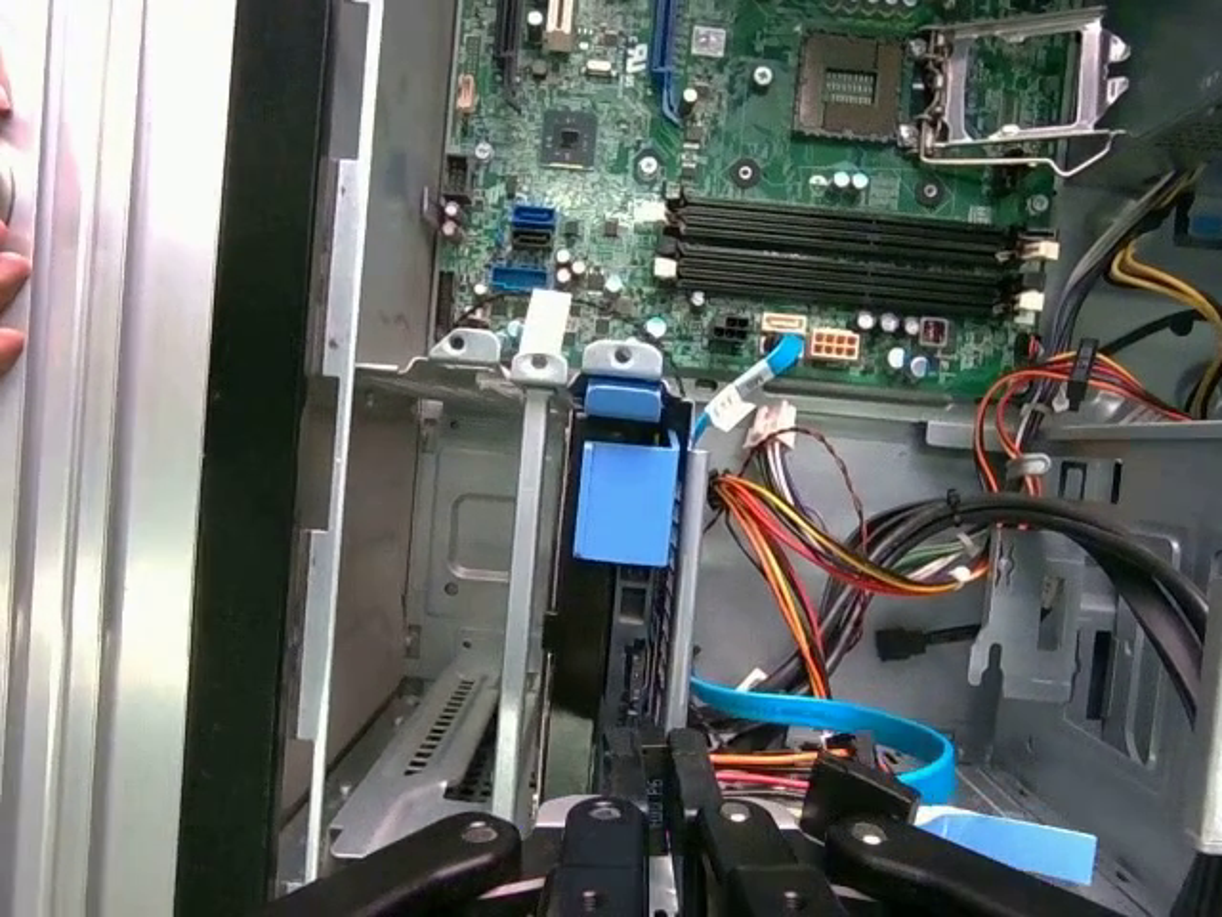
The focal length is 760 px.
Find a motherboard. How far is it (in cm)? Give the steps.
Pixel: (701, 167)
Edges: (446, 168), (1052, 201)
Span in pixels = √((1052 - 446)² + (201 - 168)²) = 607 px
Real span ≈ 24.5 cm
Depth = focal length × real span / span in pixels = 760 × 24.5 / 607 = 30.7 cm
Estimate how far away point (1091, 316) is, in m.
0.318
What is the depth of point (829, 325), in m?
0.305
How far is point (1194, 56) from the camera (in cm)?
24.8
